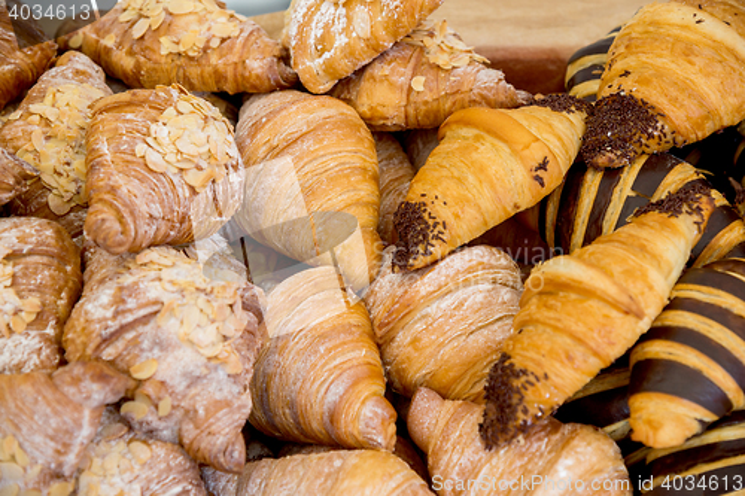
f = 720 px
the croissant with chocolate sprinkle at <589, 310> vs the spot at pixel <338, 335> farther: spot at pixel <338, 335>
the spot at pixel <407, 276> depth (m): 0.369
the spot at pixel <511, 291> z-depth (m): 0.372
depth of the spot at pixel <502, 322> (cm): 35.6
